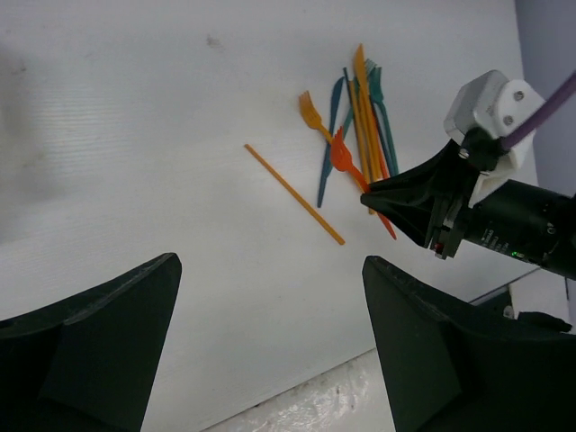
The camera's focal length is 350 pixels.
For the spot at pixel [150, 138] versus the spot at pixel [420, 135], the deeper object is the spot at pixel [420, 135].
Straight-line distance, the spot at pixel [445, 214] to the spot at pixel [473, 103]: 0.082 m.
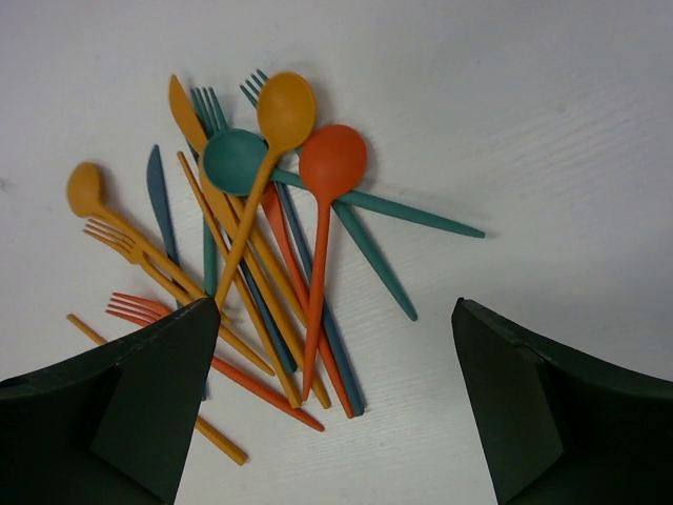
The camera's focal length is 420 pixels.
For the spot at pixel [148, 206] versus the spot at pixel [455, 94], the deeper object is the spot at pixel [148, 206].
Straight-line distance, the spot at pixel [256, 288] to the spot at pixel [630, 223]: 0.217 m.
